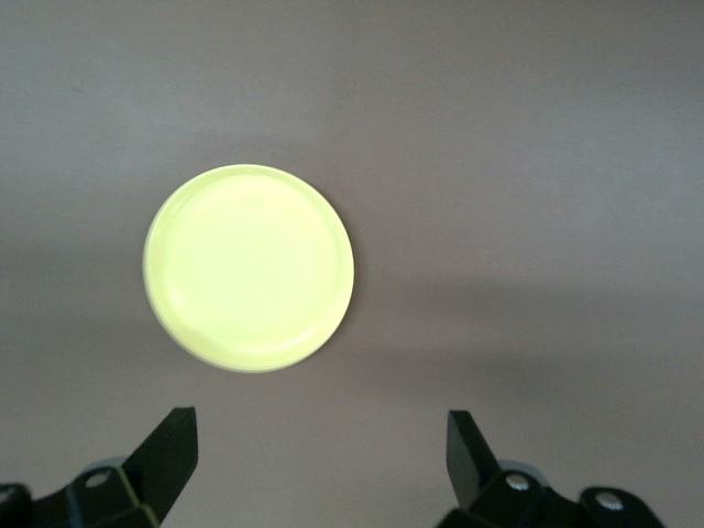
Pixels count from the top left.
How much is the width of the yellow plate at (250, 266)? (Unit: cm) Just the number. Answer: 18.8
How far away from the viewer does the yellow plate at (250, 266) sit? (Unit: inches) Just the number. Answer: 15.3
